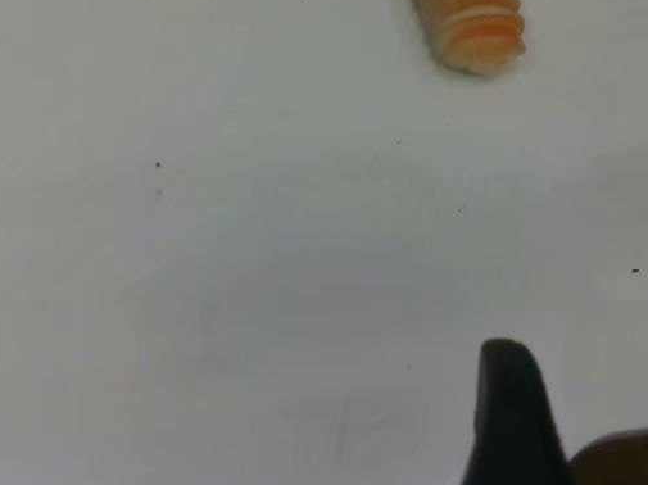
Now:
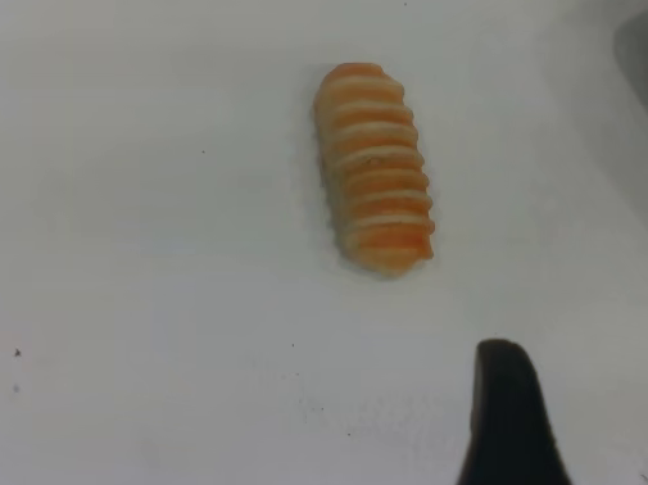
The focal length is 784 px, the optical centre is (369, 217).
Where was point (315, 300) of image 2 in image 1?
[416, 105]
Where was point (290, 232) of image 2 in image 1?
[387, 51]
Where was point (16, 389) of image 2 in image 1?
[159, 192]
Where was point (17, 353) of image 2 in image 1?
[157, 165]
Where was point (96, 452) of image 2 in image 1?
[233, 237]
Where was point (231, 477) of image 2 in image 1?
[354, 252]
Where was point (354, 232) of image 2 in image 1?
[446, 31]
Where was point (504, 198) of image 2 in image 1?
[594, 2]
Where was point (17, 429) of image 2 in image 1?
[163, 223]
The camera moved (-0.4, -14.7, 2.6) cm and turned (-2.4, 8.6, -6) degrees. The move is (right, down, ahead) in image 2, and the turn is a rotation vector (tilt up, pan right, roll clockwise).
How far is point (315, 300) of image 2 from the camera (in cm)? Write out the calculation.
Same point in image 1: (416, 105)
Lens distortion: small
With the camera's turn undone = (416, 105) rotated by (2.4, -8.6, 6) degrees = (312, 71)
Shift in y = 71 - 300 = -229 px
Pixels from centre = 71 - 217 = -146 px
Depth = (focal length × move down - pixels from centre × move ahead) / shift = (784 × (-14.7) - (-146) × 2.6) / (-229) = (-11524.8 - (-379.6)) / (-229) = -11145.2 / (-229) = 48.7 cm
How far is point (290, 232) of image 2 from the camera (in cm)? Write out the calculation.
Same point in image 1: (387, 51)
Lens distortion: small
With the camera's turn undone = (387, 51) rotated by (2.4, -8.6, 6) degrees = (288, 12)
Shift in y = 12 - 232 = -220 px
Pixels from centre = 12 - 217 = -205 px
Depth = (focal length × move down - pixels from centre × move ahead) / shift = (784 × (-14.7) - (-205) × 2.6) / (-220) = (-11524.8 - (-533)) / (-220) = -10991.8 / (-220) = 50.0 cm
